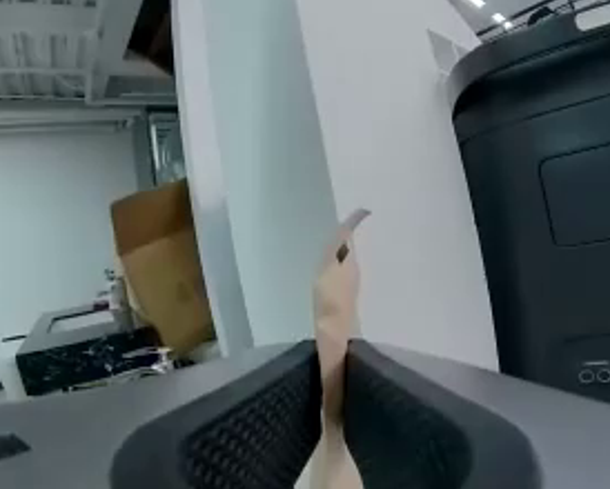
Q: How far does the camera sit from the point at <283, 112>? Reply in plain English.
A: That's 29.8cm.
Q: Which is closer to the camera if you compare the point at <237, 132> and the point at <83, 252>? Reply in plain English.
A: Should be the point at <237, 132>.
Q: distance camera the point at <433, 307>
Reply in plain English.
A: Roughly 34.1cm.
Q: Checking: how far is the point at <428, 332> from my camera right now? Reply in plain English.
A: 33.2cm or so.
